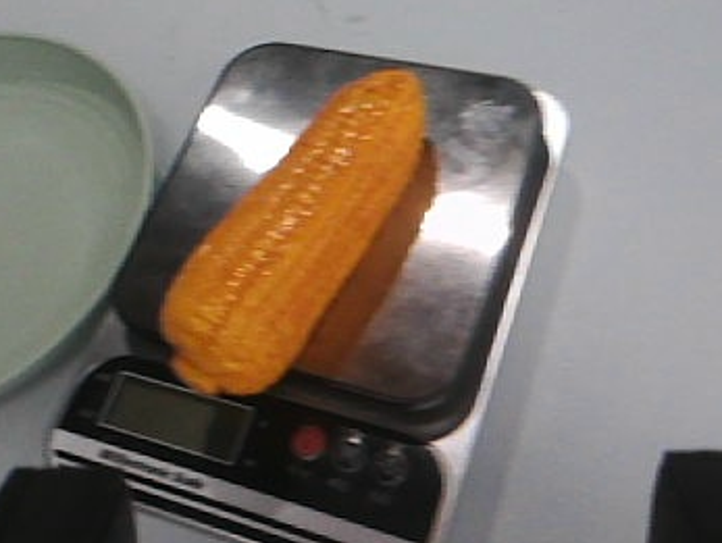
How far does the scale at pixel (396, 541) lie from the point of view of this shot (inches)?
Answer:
12.8
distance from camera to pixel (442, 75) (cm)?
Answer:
39.9
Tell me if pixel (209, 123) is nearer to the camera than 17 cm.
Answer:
no
